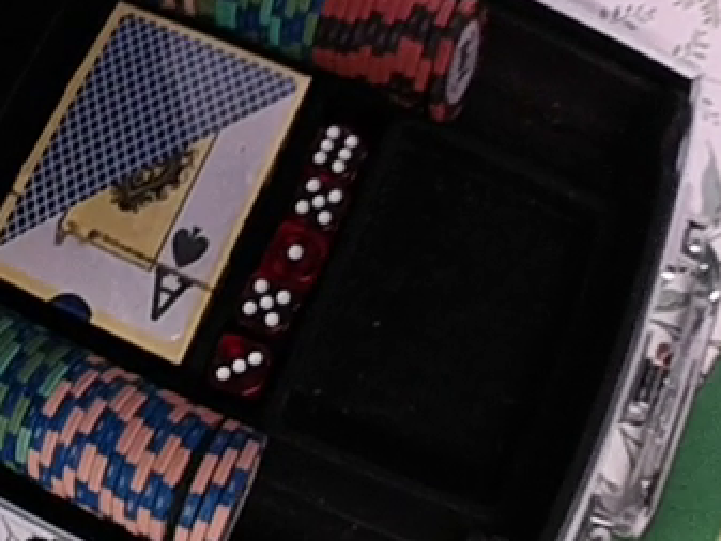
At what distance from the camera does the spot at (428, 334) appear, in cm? I'd say 21.2 cm.
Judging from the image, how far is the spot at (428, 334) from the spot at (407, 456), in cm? I get 3.6 cm.
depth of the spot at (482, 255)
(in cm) I'd estimate 21.9 cm.
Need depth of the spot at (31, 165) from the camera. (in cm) Somewhere near 18.7 cm.
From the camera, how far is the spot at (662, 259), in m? Roughly 0.204 m from the viewpoint.
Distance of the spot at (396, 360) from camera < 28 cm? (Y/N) Y.
